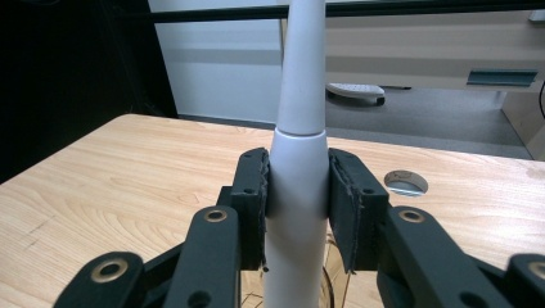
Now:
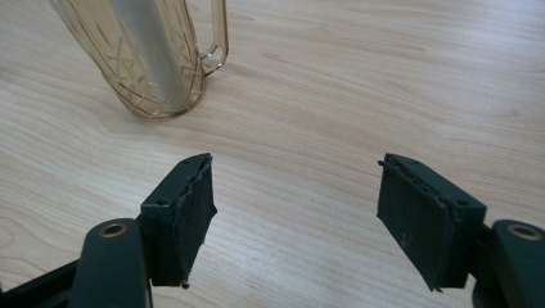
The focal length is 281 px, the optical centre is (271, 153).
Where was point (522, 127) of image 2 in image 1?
out of view
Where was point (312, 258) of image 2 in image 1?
out of view
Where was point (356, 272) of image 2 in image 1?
out of view
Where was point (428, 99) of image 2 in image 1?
out of view
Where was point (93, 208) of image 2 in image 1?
out of view
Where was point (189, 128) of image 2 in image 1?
out of view
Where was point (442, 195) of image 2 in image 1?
on the gripper
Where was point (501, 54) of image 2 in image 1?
out of view
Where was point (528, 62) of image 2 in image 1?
out of view
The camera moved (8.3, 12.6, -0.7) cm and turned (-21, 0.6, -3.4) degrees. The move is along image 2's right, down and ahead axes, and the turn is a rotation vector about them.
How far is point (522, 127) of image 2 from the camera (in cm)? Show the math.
In image 1: out of view, so can't triangulate
Estimated depth: about 20.3 cm
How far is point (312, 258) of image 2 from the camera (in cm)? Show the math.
In image 1: out of view, so can't triangulate
Estimated depth: about 15.8 cm
